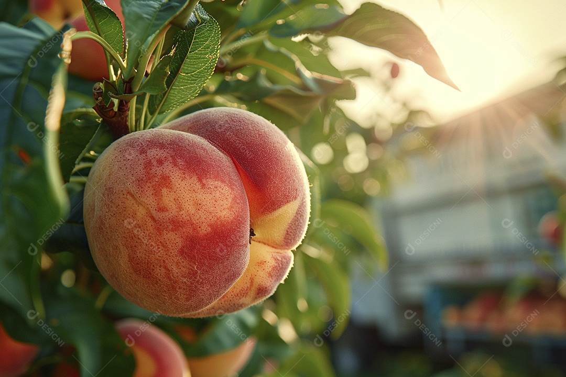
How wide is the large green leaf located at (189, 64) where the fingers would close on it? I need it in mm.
About 17 mm.
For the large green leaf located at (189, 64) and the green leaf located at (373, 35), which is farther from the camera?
The green leaf sits farther back.
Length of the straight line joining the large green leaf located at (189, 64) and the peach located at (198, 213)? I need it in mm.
53 mm or so.
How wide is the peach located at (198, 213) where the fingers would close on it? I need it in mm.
I'd say 73 mm.
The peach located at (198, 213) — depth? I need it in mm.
About 212 mm from the camera.
